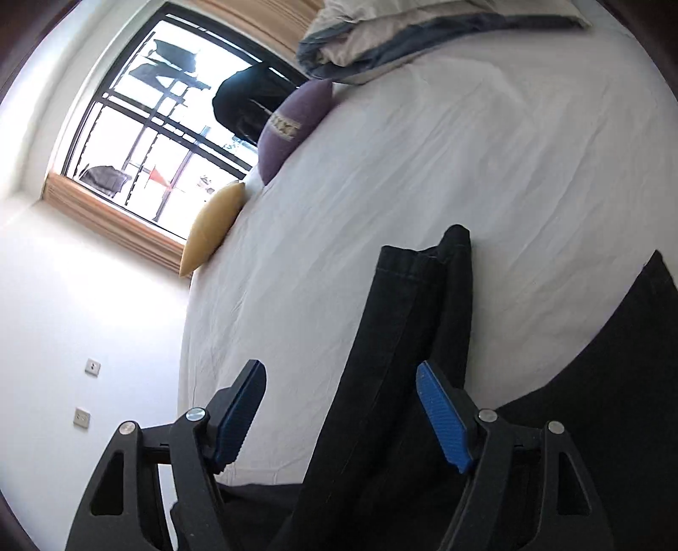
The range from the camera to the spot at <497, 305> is 15.8 centimeters.
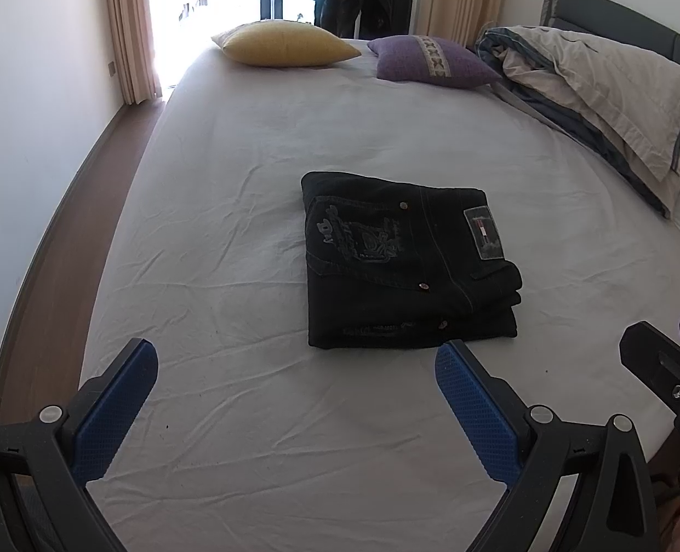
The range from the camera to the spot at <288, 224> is 42.0 centimeters.
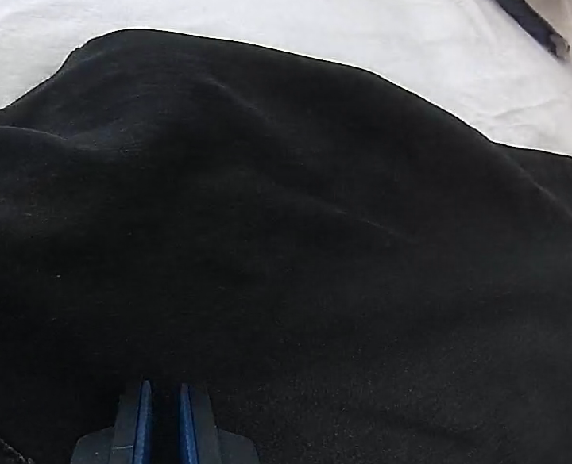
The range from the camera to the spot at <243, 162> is 15.0 centimeters.
